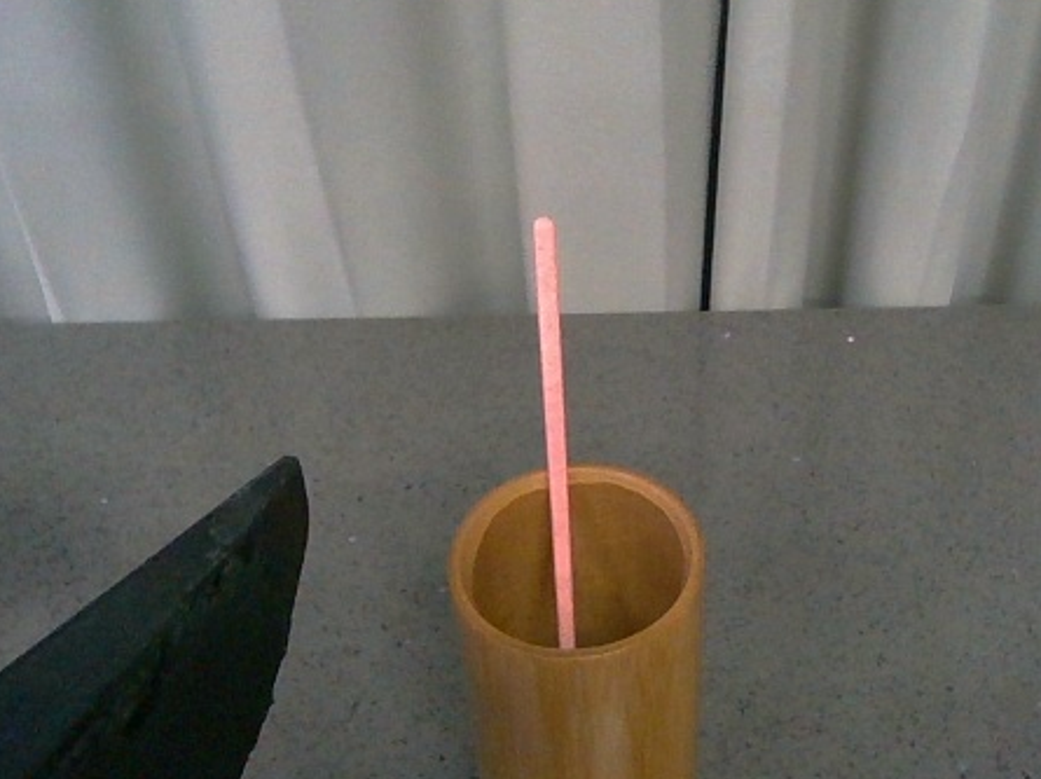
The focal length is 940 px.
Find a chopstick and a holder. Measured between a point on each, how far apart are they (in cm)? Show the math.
Chopstick: pixel (553, 429), depth ~ 31.2 cm
Holder: pixel (576, 733), depth ~ 27.2 cm
Gap across the image ~ 8.4 cm
Depth gap = 31.2 - 27.2 = 4.0 cm
Distance = sqrt(gap across the image**2 + depth gap**2) = sqrt(8.4**2 + 4.0**2) = 9.3 cm
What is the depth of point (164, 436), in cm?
54.8
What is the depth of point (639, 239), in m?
0.62
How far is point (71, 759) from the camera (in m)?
0.06
